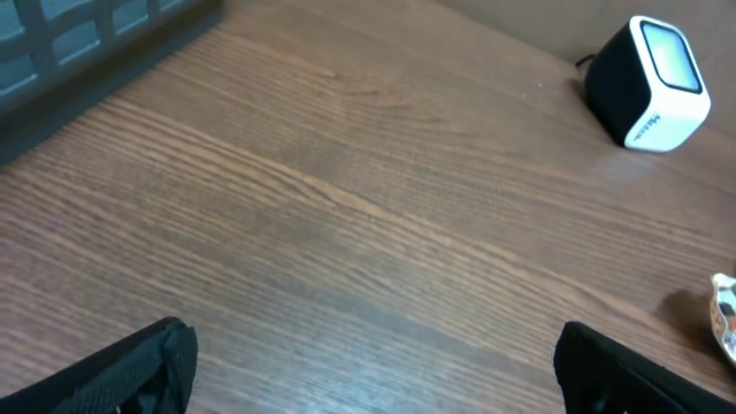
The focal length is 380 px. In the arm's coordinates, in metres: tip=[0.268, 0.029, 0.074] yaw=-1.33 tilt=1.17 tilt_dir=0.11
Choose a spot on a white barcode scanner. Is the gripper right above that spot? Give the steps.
White barcode scanner: at (645, 85)
Going straight down, the gripper lands at: (303, 409)
Error right in the picture ~ 0.294 m
Error up in the picture ~ 0.296 m
Picture right, in the arm's axes = (cos(yaw), sin(yaw)) = (cos(-1.33), sin(-1.33)) = (0.238, -0.971)
Picture up, in the arm's axes = (-sin(yaw), cos(yaw)) = (0.971, 0.238)
Move = error right * picture right + error up * picture up = 0.294 * (0.238, -0.971) + 0.296 * (0.971, 0.238) = (0.357, -0.215) m
Target = tip + move = (0.268, 0.029) + (0.357, -0.215) = (0.625, -0.186) m
Length of the move = sqrt(0.357**2 + (-0.215)**2) = 0.417 m
Lined up (within 0.02 m)? 0.417 >= 0.02, so no
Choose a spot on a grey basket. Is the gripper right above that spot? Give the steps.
Grey basket: at (81, 45)
Going straight down, the gripper lands at: (303, 409)
Error right in the picture ~ -0.133 m
Error up in the picture ~ 0.137 m
Picture right, in the arm's axes = (cos(yaw), sin(yaw)) = (cos(-1.33), sin(-1.33)) = (0.238, -0.971)
Picture up, in the arm's axes = (-sin(yaw), cos(yaw)) = (0.971, 0.238)
Move = error right * picture right + error up * picture up = -0.133 * (0.238, -0.971) + 0.137 * (0.971, 0.238) = (0.101, 0.162) m
Target = tip + move = (0.268, 0.029) + (0.101, 0.162) = (0.369, 0.191) m
Length of the move = sqrt(0.101**2 + 0.162**2) = 0.191 m
Lined up (within 0.02 m)? 0.191 >= 0.02, so no
